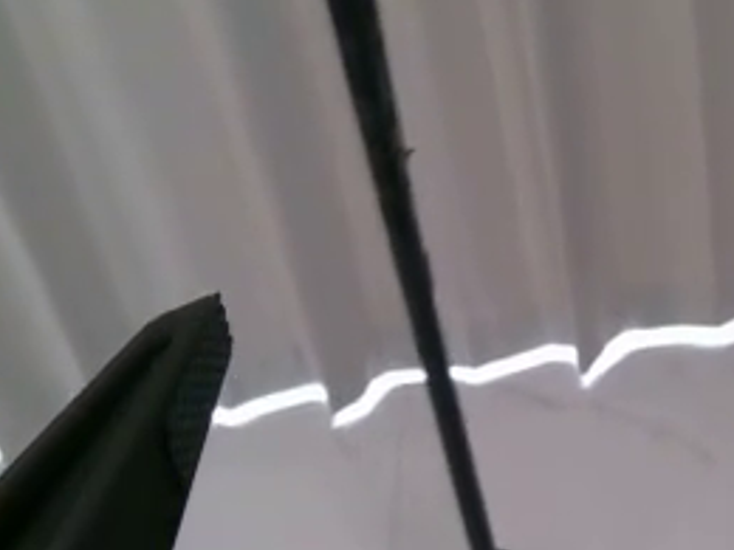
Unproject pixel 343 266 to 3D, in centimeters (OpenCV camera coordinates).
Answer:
(-2.9, -1.1, 147.9)

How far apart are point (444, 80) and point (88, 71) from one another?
0.498 metres

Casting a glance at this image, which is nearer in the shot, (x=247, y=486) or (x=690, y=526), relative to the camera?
(x=690, y=526)

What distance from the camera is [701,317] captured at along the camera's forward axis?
146.3 centimetres

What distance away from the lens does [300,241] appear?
144.1 cm

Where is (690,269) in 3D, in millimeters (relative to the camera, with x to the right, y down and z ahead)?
(531, -11, 1437)

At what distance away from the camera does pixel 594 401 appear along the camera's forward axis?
4.563 feet

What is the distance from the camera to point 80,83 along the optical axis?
138.2 cm

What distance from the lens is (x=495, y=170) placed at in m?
1.399

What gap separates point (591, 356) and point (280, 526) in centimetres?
55.9

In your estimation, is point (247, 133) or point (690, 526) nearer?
point (690, 526)

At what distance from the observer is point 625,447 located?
1.273 m

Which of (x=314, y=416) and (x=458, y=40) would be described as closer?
(x=458, y=40)

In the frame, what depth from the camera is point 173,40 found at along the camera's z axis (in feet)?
4.385

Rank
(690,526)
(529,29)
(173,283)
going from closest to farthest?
(690,526)
(529,29)
(173,283)

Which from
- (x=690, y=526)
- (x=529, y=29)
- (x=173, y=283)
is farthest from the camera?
(x=173, y=283)

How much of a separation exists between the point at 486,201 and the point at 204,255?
1.468 ft

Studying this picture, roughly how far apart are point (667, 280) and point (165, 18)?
2.793 ft

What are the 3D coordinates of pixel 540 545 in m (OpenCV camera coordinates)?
(0.226, 0.349, 1.136)

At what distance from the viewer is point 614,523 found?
44.81 inches

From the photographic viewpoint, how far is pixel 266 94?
136.3 cm

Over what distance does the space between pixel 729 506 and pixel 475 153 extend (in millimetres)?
633

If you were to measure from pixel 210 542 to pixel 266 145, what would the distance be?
0.574 metres
